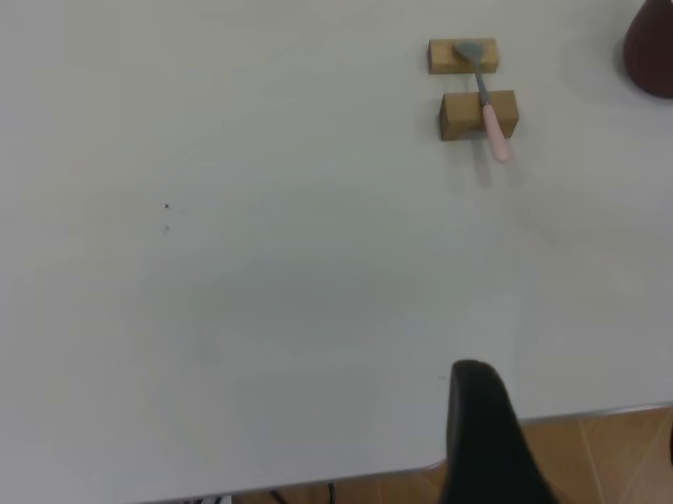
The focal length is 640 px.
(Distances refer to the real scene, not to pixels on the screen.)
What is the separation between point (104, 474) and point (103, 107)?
320mm

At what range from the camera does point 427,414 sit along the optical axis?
1.528 feet

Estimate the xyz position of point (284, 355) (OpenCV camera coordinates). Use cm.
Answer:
(-4.4, 7.2, 48.3)

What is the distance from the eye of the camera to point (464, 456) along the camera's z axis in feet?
0.296

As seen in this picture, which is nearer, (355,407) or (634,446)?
(355,407)

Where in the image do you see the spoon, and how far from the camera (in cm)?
(487, 104), 54.3 cm

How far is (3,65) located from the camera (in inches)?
23.75

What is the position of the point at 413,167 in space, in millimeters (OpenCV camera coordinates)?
(61, -81, 560)

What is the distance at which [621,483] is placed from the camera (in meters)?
1.296

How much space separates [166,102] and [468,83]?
0.278 metres

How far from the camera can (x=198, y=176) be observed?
0.552 meters

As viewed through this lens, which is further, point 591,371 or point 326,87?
point 326,87

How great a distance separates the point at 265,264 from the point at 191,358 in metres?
0.093

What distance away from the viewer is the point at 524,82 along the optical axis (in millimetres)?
603

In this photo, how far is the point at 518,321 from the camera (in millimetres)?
498

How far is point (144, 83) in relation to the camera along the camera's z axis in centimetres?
59.6

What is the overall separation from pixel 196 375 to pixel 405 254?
0.617 ft

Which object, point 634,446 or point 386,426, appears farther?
point 634,446
